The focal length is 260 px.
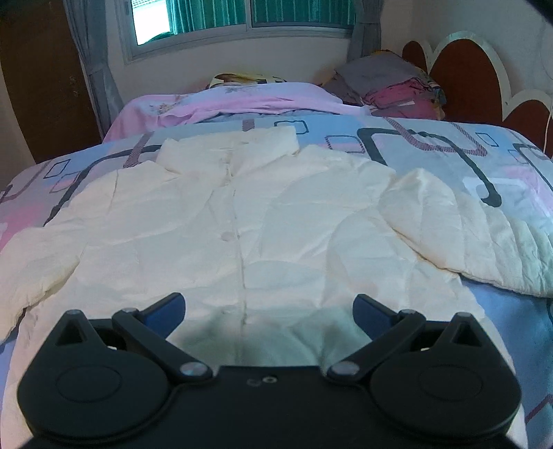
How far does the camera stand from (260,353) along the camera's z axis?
0.176 metres

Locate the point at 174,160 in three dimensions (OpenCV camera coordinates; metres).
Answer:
(-0.153, -0.117, 0.362)

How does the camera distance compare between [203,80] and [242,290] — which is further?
[203,80]

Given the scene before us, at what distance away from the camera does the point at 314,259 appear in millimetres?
252

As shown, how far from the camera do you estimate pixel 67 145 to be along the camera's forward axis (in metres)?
1.497

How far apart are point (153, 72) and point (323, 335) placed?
1.910 meters

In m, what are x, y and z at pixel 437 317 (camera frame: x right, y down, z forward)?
(0.144, 0.072, 0.189)

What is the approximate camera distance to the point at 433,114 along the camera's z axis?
1.093 metres

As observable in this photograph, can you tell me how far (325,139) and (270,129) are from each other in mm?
120

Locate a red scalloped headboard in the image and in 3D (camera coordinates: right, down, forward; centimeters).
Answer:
[463,72], at (107.0, -93.1, 94.0)

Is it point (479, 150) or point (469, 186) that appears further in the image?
point (479, 150)

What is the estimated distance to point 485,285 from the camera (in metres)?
0.231

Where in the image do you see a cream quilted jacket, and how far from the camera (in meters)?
[242,221], 0.294 meters

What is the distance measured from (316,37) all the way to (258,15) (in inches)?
17.00

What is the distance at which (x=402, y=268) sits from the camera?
0.759 feet

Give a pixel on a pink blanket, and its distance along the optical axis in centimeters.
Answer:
(221,107), 63.2 centimeters

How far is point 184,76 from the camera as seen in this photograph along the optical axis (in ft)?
4.743

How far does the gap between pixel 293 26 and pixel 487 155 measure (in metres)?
1.573

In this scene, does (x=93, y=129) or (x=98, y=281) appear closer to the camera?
(x=98, y=281)

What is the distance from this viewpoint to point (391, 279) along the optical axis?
22.2cm
